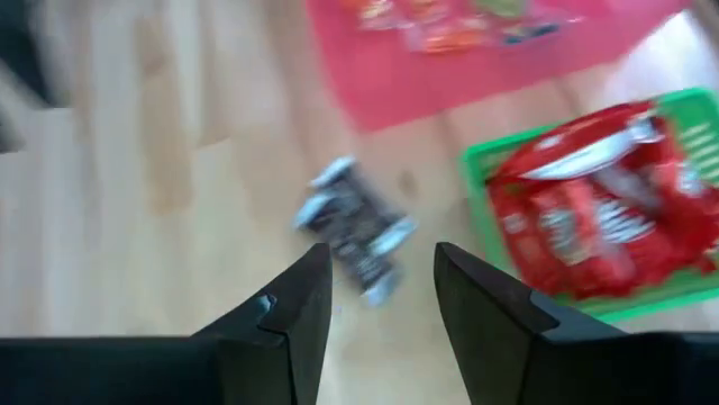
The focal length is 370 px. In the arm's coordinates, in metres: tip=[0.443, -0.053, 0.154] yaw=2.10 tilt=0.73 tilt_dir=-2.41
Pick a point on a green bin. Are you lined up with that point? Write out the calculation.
Green bin: at (688, 106)
Spot straight below the gripper: (411, 304)
Gap right in the picture ≈ 0.169 m
Gap up in the picture ≈ 0.107 m
Picture right, in the arm's axes = (cos(yaw), sin(yaw)) = (cos(2.10), sin(2.10)) = (-0.505, 0.863)
Picture up, in the arm's axes = (-sin(yaw), cos(yaw)) = (-0.863, -0.505)
Move = gap right × picture right + gap up × picture up = 0.169 × (-0.505, 0.863) + 0.107 × (-0.863, -0.505) = (-0.178, 0.092) m
Target = tip + move = (0.443, -0.053) + (-0.178, 0.092) = (0.265, 0.039) m
Distance to move = √((-0.178)² + 0.092²) = 0.200 m
Lined up (within 0.02 m)? 0.200 ≥ 0.02, so no
